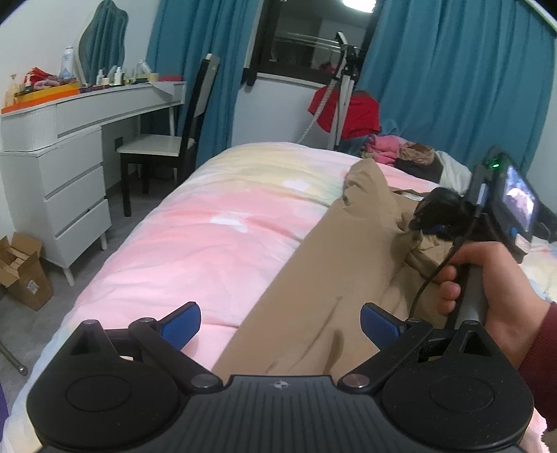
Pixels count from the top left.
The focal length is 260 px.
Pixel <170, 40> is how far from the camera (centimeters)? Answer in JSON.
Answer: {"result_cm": 130.1}
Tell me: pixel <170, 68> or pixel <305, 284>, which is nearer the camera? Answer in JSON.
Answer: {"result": "pixel <305, 284>"}
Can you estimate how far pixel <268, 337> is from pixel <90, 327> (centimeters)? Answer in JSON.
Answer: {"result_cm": 14.4}
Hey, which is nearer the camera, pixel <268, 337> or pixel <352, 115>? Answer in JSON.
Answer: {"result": "pixel <268, 337>"}
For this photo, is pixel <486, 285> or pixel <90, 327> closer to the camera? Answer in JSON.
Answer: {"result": "pixel <90, 327>"}
